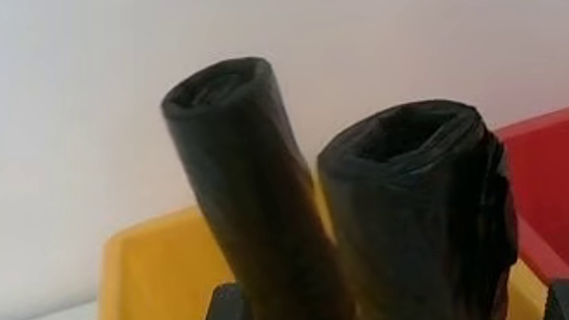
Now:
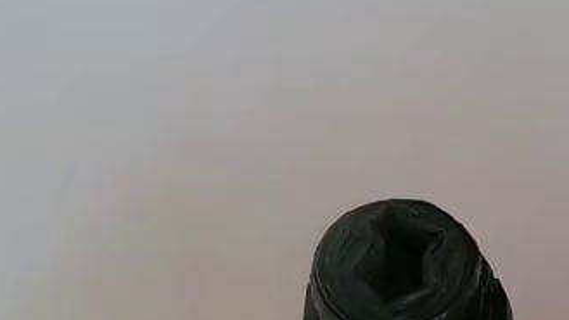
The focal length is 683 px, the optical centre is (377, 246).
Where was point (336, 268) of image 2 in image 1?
moved
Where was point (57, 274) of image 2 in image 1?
out of view
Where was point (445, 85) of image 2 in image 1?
out of view
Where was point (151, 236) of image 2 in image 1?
out of view
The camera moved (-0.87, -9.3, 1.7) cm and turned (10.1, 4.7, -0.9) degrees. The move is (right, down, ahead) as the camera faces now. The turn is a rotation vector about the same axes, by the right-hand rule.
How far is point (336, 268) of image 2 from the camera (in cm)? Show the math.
Match in image 1: it moved, so can't triangulate
Estimated depth ≈ 15.8 cm
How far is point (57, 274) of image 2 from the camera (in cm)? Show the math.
Match in image 1: out of view, so can't triangulate
Estimated depth ≈ 32.1 cm
